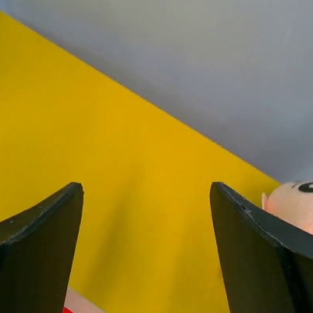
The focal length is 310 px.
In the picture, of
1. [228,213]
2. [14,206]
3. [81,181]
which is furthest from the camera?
[81,181]

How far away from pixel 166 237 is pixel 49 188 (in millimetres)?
110

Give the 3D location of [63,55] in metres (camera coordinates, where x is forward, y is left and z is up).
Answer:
(0.345, 0.107, 0.115)

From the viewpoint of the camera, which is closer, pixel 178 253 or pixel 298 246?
pixel 298 246

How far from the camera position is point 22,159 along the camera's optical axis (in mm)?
269

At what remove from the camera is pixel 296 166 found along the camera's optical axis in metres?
0.442

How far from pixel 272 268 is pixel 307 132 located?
0.361 m

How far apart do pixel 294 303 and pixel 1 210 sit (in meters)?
0.235

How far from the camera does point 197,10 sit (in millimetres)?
311

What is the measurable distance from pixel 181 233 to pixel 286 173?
0.846 ft

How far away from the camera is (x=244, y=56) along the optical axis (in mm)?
336

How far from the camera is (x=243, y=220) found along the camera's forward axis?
0.099 metres

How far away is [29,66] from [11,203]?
0.157 m

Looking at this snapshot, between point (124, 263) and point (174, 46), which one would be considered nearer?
point (124, 263)

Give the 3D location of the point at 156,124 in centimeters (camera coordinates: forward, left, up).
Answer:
(33.0, 0.0, 3.5)

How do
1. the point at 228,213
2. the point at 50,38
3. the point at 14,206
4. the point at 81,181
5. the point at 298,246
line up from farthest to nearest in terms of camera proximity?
1. the point at 50,38
2. the point at 81,181
3. the point at 14,206
4. the point at 228,213
5. the point at 298,246

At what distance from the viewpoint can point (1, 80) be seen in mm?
305

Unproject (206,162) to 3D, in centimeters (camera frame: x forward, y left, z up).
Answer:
(32.1, -5.2, -0.6)

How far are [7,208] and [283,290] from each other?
229 mm

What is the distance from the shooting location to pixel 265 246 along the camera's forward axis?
80mm

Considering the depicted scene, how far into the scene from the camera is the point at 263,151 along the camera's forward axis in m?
0.441

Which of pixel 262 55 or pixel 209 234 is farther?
pixel 262 55

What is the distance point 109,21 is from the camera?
0.348 m
